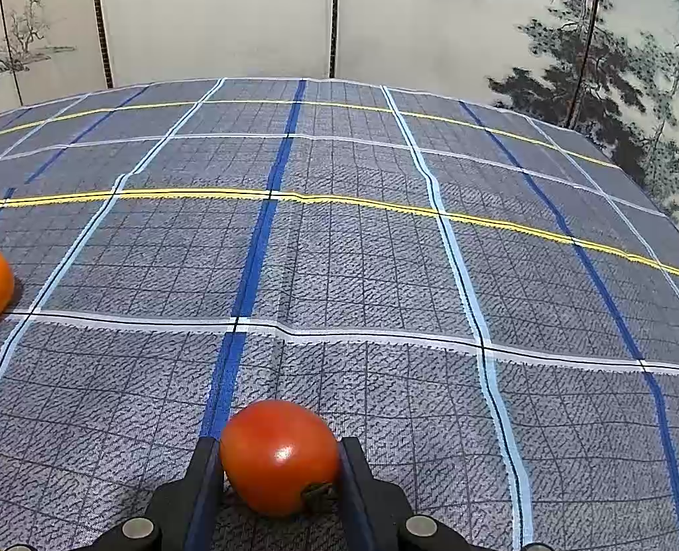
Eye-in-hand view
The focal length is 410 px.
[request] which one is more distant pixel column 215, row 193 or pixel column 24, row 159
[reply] pixel column 24, row 159
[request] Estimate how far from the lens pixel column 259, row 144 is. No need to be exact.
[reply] 0.31 m
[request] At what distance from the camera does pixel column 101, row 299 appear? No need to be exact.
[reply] 0.16 m
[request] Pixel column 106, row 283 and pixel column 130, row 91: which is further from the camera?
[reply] pixel column 130, row 91
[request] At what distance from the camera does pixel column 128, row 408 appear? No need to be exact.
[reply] 0.12 m
